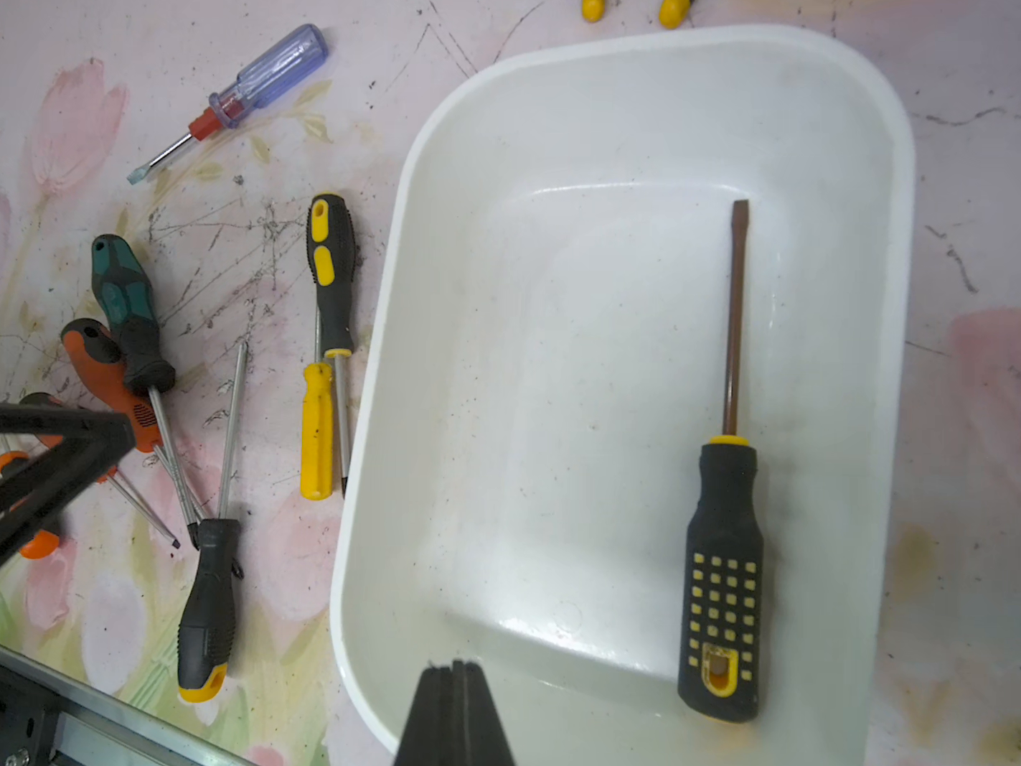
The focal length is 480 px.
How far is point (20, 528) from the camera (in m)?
0.177
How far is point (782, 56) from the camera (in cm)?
15.7
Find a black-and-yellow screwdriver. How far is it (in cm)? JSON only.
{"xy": [718, 669], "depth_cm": 16.9}
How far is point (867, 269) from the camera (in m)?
0.147
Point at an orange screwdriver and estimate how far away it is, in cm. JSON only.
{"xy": [139, 505], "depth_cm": 31.0}
